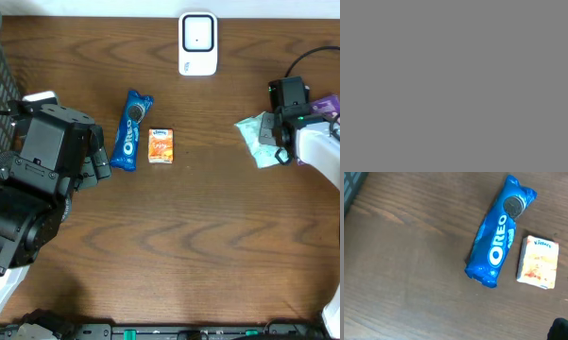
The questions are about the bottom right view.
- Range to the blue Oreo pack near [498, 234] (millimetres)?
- 395 millimetres
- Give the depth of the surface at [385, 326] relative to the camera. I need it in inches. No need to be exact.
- 15 inches
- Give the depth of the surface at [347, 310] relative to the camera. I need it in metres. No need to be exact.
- 0.37 metres
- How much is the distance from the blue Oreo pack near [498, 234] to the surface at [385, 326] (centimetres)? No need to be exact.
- 23 centimetres
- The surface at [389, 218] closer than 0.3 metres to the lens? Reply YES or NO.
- NO
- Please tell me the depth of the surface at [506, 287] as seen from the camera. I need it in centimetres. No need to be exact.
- 41 centimetres
